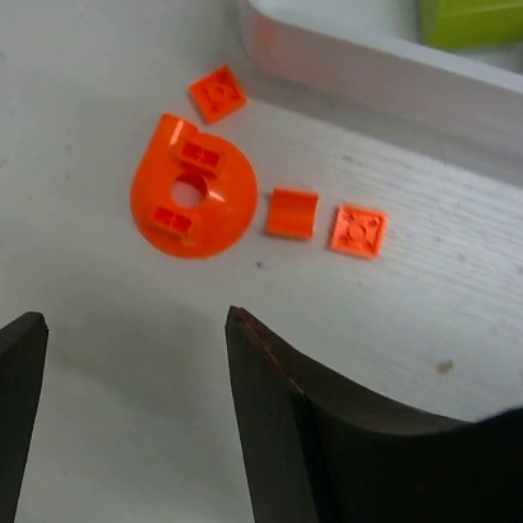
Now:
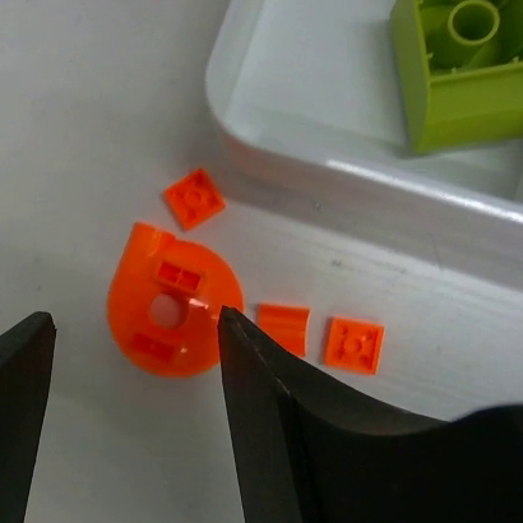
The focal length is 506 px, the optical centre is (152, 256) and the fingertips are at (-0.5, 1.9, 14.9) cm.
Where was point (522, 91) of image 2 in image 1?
out of view
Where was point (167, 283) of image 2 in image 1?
[189, 162]
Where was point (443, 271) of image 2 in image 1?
[447, 167]
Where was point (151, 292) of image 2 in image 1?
[173, 171]
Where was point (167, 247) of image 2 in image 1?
[191, 135]
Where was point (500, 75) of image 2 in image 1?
out of view
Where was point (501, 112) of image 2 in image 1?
[509, 8]
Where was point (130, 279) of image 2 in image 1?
[155, 161]
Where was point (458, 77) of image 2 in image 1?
out of view
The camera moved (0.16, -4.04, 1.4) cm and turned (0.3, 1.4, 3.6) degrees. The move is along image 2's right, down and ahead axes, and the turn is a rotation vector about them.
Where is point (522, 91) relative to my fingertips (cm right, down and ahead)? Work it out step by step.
In image 1: out of view, so can't triangulate
Estimated depth: about 13.8 cm
Right of the camera = (x - centre x) * depth / focal length = (522 - 152) * 13.8 / 506 = 10.1 cm
Down from the camera = (y - centre y) * depth / focal length = (91 - 256) * 13.8 / 506 = -4.5 cm
From the fingertips = (right, down, depth) - fingertips = (10.1, -4.5, 13.8) - (-0.5, 1.9, 14.9) = (10.6, -6.4, -1.1) cm
Would the fingertips close on that exact spot? no
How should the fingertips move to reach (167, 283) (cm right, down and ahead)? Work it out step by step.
In image 1: (189, 162)
Lens distortion: small
Corrected for the turn = (189, 162) rotated by (-0.3, -1.4, -3.6) degrees = (171, 163)
Disparity in y = 163 - 283 = -120 px
Pixels from centre = 163 - 256 = -93 px
Depth = (focal length * move down - pixels from centre * move ahead) / disparity = (506 * (-4.04) - (-93) * 1.4) / (-120) = (-2044.24 - (-130.2)) / (-120) = -1914.04 / (-120) = 16.0 cm
Right of the camera = (x - centre x) * depth / focal length = (167 - 152) * 16.0 / 506 = 0.5 cm
Down from the camera = (y - centre y) * depth / focal length = (283 - 256) * 16.0 / 506 = 0.9 cm
From the fingertips = (right, down, depth) - fingertips = (0.5, 0.9, 16.0) - (-0.5, 1.9, 14.9) = (1.0, -1.0, 1.1) cm
Would the fingertips close on that exact spot? maybe
